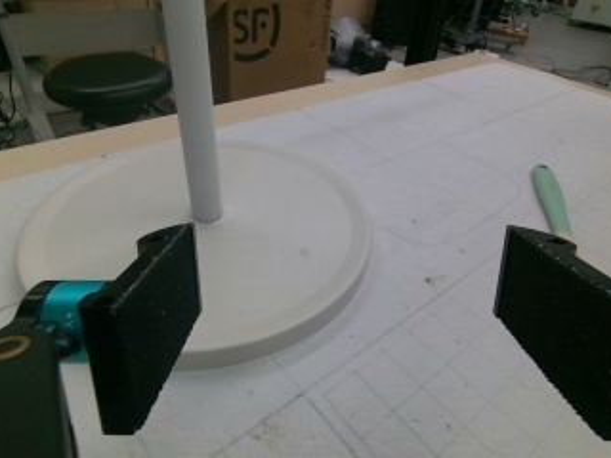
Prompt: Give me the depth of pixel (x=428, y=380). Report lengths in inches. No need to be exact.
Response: 8

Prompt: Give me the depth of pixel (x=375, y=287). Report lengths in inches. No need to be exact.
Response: 9

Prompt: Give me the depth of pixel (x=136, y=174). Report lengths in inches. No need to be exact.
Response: 12

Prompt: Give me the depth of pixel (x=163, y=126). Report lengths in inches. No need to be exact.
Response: 16

